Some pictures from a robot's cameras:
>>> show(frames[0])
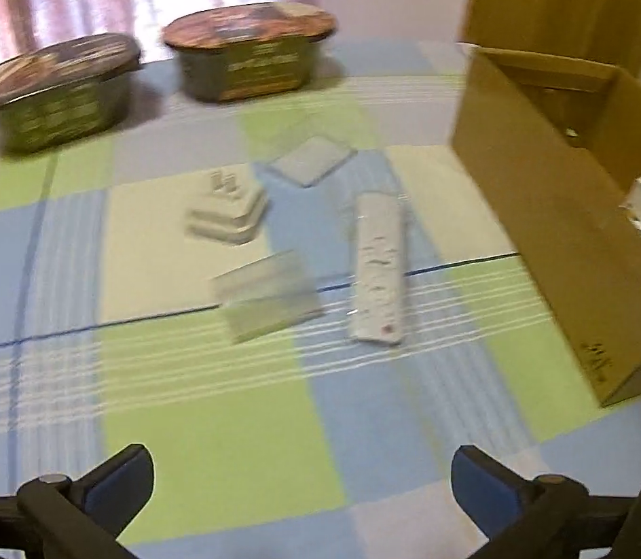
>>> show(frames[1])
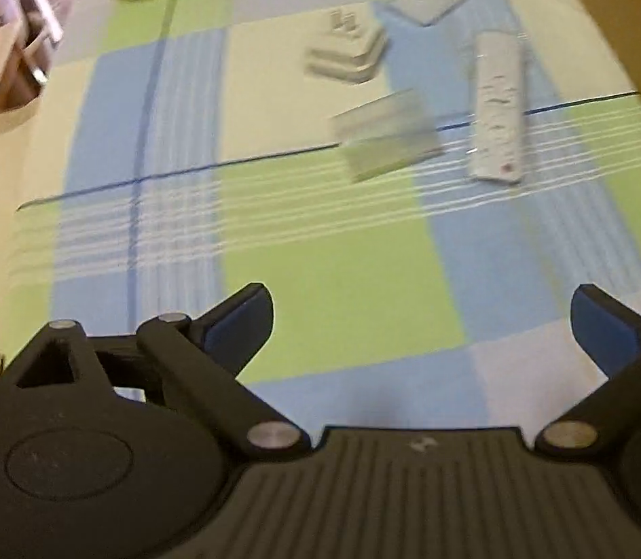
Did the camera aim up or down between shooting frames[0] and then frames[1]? Down
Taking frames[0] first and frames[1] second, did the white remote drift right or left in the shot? Right
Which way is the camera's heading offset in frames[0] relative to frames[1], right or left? Right
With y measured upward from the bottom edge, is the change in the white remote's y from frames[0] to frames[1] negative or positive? Positive
